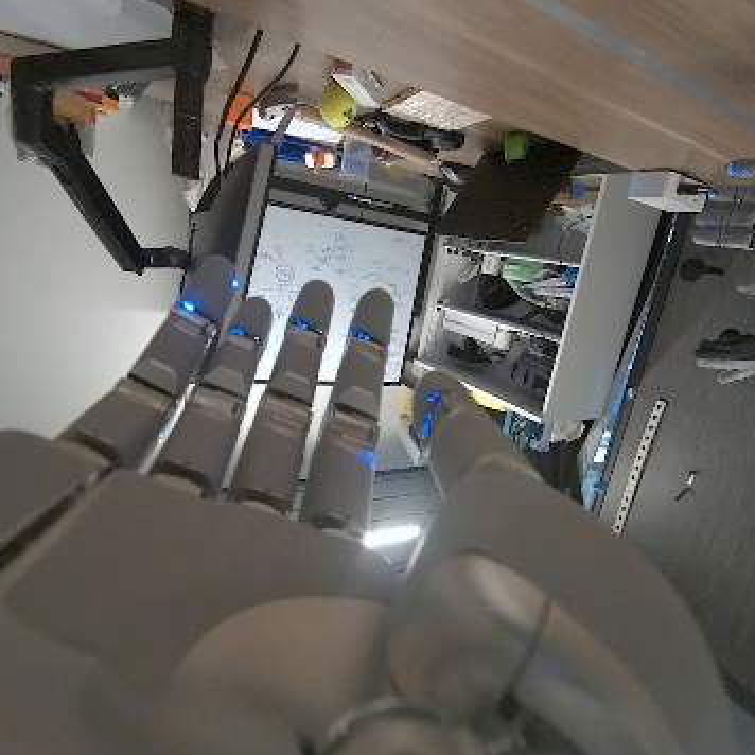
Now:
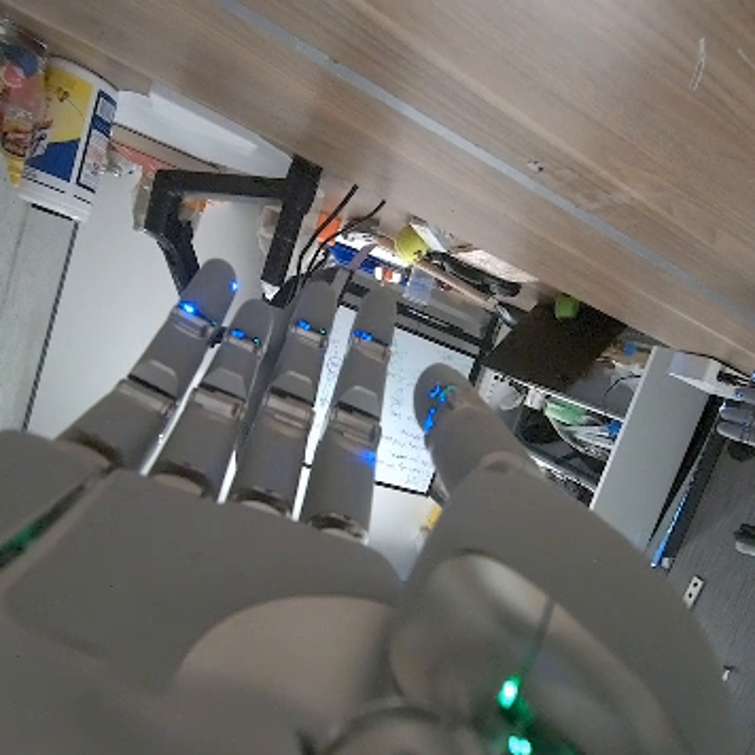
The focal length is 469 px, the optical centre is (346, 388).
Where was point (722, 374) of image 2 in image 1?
[681, 185]
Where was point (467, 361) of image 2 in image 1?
[418, 241]
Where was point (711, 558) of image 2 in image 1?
[672, 379]
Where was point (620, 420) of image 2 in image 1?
[576, 266]
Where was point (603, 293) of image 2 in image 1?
[556, 114]
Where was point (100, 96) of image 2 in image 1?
out of view
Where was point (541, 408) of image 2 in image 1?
[498, 272]
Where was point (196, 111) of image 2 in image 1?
out of view
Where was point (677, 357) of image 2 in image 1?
[635, 177]
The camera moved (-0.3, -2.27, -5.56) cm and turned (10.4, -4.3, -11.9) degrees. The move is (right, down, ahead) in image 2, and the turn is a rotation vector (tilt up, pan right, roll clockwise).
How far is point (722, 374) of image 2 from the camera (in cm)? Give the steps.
In image 1: (681, 185)
Lens distortion: small, but non-square pixels can throw off triangulation
Depth ≈ 87.9 cm
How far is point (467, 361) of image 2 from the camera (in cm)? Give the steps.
In image 1: (418, 241)
Lens distortion: small, but non-square pixels can throw off triangulation
Depth ≈ 257.6 cm
